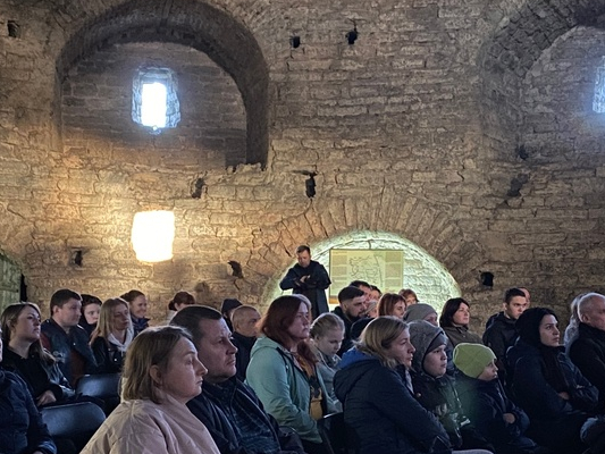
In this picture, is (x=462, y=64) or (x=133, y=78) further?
(x=133, y=78)

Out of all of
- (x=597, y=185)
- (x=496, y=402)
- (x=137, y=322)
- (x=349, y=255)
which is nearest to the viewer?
(x=496, y=402)

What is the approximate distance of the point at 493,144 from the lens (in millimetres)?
12542

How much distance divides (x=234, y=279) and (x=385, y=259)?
10.9ft

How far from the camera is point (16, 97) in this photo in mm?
12478

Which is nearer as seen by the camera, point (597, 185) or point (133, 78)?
point (597, 185)

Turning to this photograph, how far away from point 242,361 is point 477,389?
221 cm

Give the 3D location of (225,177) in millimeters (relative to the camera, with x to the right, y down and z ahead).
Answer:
(-1021, -636, 12977)

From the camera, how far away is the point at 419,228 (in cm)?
1229

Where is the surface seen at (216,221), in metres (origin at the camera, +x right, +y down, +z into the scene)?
(-1.14, -0.05, 12.94)

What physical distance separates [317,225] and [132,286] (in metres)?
2.60

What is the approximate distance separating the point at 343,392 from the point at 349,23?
9.33 m

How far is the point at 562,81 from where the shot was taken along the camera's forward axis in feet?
52.1

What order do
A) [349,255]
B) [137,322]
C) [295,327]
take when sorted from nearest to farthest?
[295,327] < [137,322] < [349,255]

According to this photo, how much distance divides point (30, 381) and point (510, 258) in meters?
8.22

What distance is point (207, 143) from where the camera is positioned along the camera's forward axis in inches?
640

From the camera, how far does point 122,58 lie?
1584cm

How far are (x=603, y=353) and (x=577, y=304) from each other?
13.6 inches

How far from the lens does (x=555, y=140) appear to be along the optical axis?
51.6 feet

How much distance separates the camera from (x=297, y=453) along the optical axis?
3.29m

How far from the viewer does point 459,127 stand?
12300 millimetres

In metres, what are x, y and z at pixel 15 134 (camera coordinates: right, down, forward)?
(-3.64, -1.15, 12.49)

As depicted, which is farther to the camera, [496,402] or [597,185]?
[597,185]
